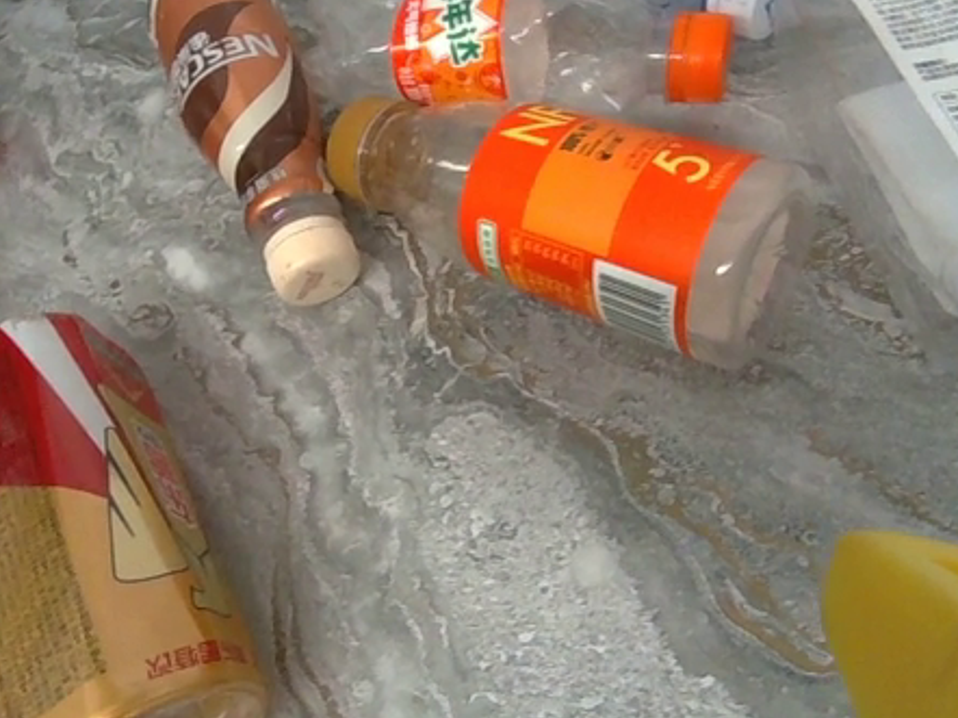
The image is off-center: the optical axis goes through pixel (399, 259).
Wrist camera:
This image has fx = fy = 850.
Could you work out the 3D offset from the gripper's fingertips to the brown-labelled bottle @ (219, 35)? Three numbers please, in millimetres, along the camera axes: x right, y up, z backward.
(-71, 123, -237)
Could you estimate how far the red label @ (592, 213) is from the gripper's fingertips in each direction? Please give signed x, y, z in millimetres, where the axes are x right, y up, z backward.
(51, 48, -134)
